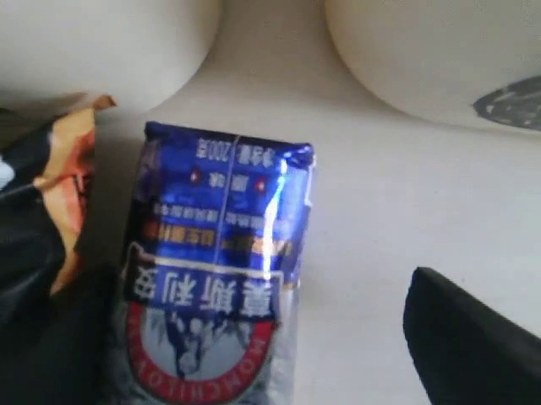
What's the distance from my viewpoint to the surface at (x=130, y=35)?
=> 0.103 m.
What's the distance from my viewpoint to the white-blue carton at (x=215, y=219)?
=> 0.096 m.
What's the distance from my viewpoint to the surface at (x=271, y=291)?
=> 0.096 m.
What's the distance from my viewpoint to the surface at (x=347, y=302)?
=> 0.143 m.
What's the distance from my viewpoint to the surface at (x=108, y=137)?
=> 0.147 m.
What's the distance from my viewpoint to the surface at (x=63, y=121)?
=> 0.092 m.
